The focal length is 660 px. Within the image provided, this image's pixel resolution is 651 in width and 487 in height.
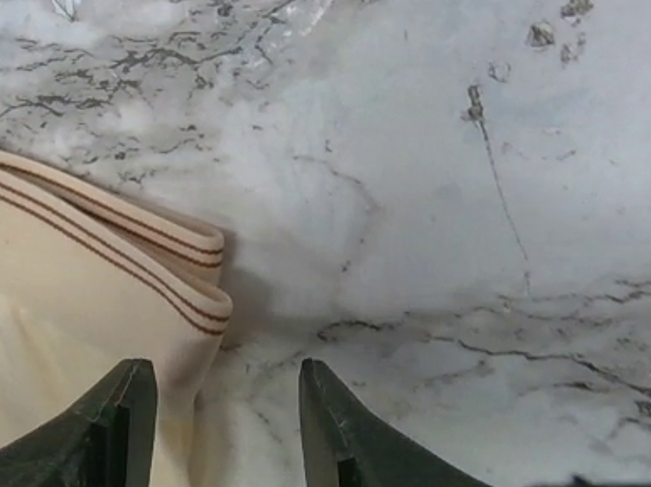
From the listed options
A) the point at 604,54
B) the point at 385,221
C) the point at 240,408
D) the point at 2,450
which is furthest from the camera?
the point at 240,408

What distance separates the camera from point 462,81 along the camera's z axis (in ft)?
0.442

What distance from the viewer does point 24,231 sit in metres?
0.168

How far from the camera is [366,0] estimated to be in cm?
13.6

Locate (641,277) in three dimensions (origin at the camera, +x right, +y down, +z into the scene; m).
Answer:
(0.061, 0.007, 0.136)

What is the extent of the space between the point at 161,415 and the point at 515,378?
0.087 meters

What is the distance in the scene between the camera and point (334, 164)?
147 mm

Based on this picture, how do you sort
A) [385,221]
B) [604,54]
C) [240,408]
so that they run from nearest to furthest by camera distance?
1. [604,54]
2. [385,221]
3. [240,408]

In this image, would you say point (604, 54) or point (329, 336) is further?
point (329, 336)

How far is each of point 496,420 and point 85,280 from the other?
10.6 centimetres

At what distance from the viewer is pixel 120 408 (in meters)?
0.105

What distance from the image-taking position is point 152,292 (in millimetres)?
157

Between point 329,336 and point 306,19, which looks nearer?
point 306,19

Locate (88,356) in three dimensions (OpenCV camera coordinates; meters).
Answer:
(-0.065, 0.031, 0.175)

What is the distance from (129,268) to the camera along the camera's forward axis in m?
0.159

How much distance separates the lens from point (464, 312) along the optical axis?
148mm

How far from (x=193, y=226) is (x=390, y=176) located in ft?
0.166

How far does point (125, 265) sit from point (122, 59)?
0.049 meters

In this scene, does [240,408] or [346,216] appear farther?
[240,408]

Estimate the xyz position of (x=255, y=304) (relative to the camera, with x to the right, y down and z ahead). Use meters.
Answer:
(-0.018, 0.015, 0.164)

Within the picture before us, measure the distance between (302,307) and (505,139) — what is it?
2.34 inches

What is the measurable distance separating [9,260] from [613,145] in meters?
0.147

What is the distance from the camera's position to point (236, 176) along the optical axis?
6.11 inches
